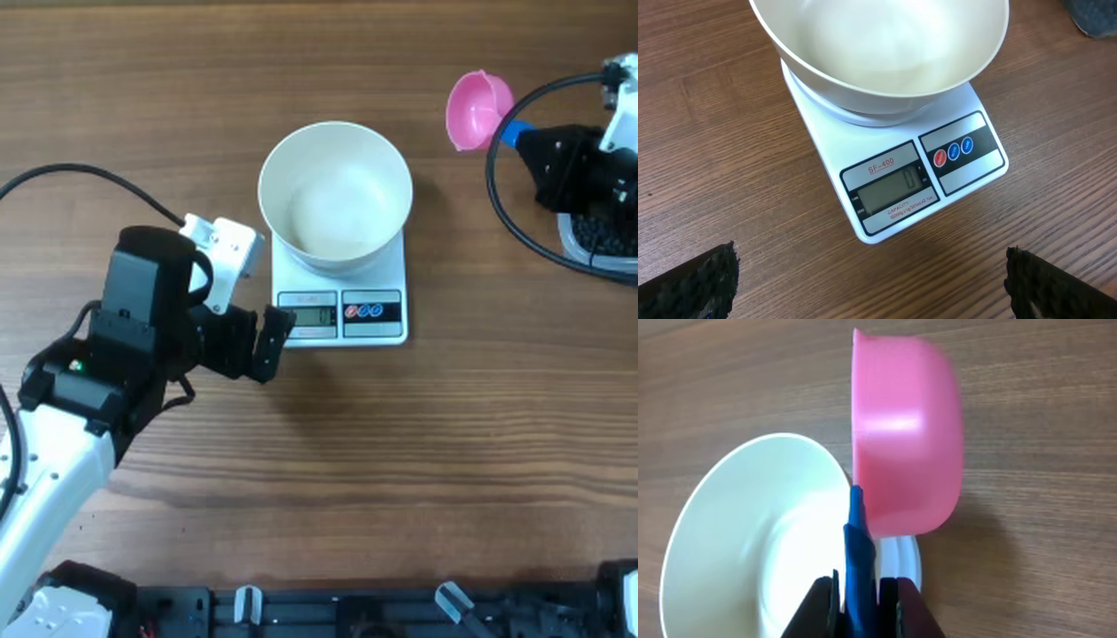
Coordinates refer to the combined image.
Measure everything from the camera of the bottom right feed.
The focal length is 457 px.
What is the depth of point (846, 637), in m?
0.076
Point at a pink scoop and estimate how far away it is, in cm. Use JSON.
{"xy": [906, 448], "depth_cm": 12.7}
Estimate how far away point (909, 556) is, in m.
0.320
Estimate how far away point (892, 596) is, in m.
0.084
